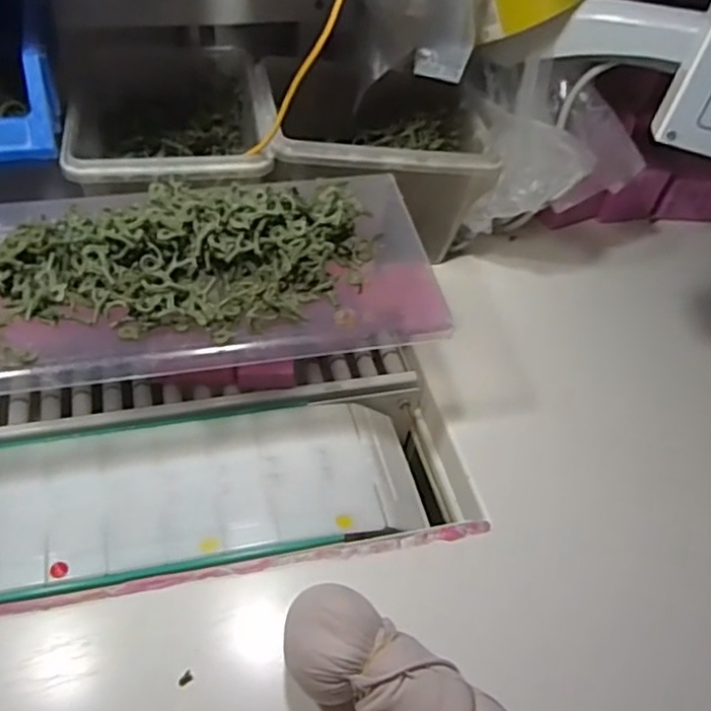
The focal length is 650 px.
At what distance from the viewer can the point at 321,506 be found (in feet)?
1.480

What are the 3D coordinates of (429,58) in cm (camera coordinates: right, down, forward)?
(5.6, -23.0, 55.1)

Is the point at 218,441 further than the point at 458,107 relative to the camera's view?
No

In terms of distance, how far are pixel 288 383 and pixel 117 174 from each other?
0.202 m

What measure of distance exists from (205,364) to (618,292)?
0.434 meters

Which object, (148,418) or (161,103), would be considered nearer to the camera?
(148,418)

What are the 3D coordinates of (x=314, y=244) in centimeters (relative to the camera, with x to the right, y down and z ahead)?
(-2.9, -7.1, 44.7)

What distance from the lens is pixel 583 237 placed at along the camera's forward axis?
2.355 ft

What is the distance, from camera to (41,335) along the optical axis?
1.332 ft

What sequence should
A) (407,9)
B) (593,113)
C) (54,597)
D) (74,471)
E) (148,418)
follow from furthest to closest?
(593,113) > (407,9) > (148,418) > (74,471) > (54,597)

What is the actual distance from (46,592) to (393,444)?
0.277m

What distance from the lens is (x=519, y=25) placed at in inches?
21.91

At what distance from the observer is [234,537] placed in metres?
0.426

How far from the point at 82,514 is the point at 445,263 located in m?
0.408

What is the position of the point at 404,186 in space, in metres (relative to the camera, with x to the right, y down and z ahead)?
(0.040, -0.143, 0.593)

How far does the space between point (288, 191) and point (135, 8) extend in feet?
0.879

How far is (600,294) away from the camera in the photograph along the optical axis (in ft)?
2.161

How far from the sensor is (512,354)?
23.34 inches

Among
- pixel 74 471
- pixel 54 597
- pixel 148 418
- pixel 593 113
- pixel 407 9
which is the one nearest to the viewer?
pixel 54 597

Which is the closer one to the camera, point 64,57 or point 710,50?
point 710,50

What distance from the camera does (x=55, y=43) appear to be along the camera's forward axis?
563 mm

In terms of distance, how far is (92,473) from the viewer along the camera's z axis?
44.6 centimetres

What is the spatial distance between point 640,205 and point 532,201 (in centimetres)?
22.7
